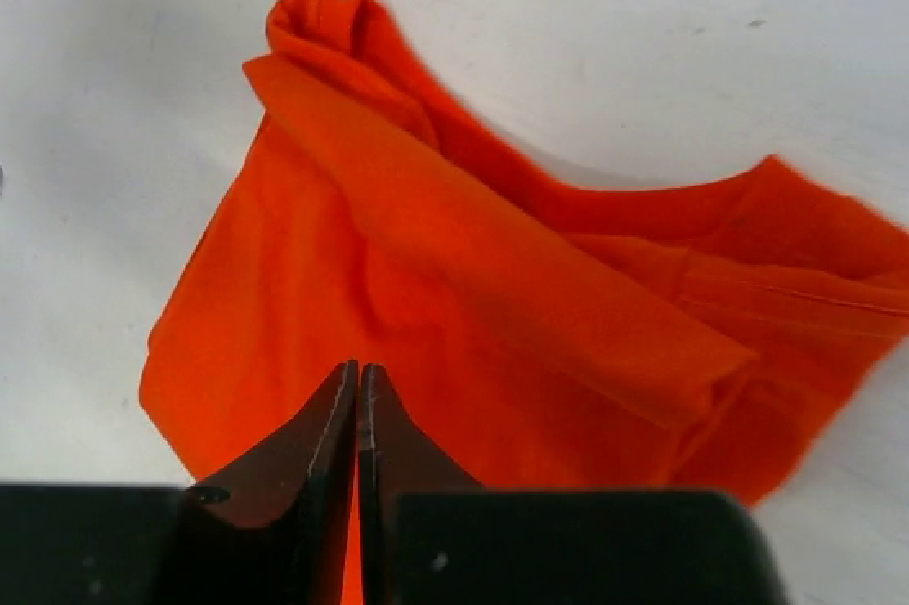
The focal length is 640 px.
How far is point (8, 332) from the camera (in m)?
0.45
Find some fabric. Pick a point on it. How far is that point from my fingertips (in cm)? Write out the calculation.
Where the fingertips would meet: at (359, 379), depth ≈ 14.9 cm
Fabric: at (576, 337), depth ≈ 16.2 cm
Ahead = object depth − fingertip depth = 16.2 − 14.9 = 1.3 cm
Right of the fingertips ≈ 5.4 cm
Down from the fingertips ≈ -0.9 cm
Distance = √(ahead² + right² + down²) = √(1.3² + 5.4² + (-0.9)²) = 5.6 cm
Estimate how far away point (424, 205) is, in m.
0.19
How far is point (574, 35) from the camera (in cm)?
21.7
